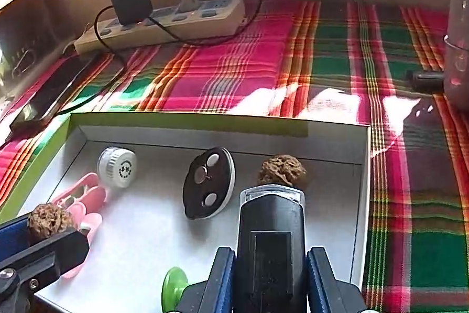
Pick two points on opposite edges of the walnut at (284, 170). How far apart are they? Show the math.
Physical size ≈ 2.6 cm
Edge pixels: (261, 167), (306, 173)
Apparent size = √((306 − 261)² + (173 − 167)²) = 45 px
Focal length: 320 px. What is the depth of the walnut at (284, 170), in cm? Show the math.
Depth = focal length × physical size ÷ apparent size = 320 × 2.6 ÷ 45 = 18.5 cm
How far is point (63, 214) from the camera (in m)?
0.138
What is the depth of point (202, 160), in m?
0.202
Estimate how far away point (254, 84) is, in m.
0.284
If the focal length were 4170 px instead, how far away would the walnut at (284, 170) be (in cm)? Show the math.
Depth = focal length × physical size ÷ apparent size = 4170 × 2.6 ÷ 45 = 240.9 cm
